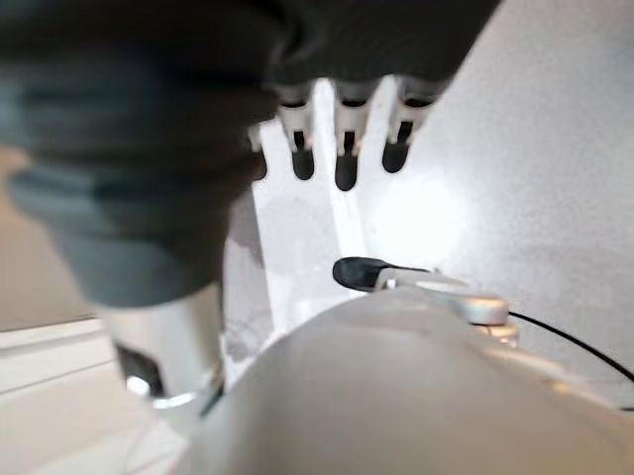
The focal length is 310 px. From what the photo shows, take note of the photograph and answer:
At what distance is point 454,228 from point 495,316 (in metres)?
0.365

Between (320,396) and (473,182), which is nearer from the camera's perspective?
(320,396)

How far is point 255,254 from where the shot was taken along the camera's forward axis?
721 millimetres

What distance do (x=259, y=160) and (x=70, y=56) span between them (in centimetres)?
3.5

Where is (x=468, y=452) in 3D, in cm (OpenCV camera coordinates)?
(4.9, 5.9, 9.3)

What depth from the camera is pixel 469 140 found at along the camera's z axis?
23.36 inches

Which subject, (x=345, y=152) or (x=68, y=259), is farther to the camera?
(x=345, y=152)

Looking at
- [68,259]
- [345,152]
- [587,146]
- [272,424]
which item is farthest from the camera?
[587,146]

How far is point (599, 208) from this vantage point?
0.516m

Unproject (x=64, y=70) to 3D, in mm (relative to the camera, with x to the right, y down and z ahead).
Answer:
(-32, -25, 43)

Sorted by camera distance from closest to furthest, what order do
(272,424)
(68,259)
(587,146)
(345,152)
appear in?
(68,259), (272,424), (345,152), (587,146)

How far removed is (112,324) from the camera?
0.237 ft

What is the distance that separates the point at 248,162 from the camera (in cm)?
6.5

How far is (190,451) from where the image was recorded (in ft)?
0.279

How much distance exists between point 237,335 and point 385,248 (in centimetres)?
37.4

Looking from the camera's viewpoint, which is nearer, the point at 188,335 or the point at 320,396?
the point at 188,335

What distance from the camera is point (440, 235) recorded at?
586 mm

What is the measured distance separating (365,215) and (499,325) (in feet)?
1.346

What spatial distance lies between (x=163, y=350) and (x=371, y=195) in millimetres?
611

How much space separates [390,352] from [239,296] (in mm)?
608

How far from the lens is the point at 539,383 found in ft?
0.448

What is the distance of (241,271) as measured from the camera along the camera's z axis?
725mm

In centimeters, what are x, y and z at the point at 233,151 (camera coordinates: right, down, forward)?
(-1.3, -1.9, 6.0)
